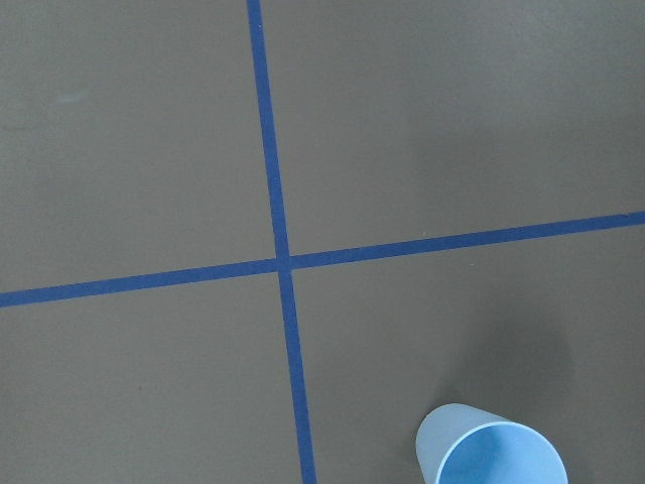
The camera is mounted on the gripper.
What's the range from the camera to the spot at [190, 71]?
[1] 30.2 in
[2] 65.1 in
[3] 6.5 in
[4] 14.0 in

[4]

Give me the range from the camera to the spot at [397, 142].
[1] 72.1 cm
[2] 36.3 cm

[2]

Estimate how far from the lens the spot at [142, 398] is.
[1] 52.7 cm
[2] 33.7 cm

[2]

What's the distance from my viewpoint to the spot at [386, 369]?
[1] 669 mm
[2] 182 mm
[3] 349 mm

[3]

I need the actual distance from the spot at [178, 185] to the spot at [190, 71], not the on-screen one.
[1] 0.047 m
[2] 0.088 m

[2]

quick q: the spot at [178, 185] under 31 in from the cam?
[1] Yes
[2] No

[1]

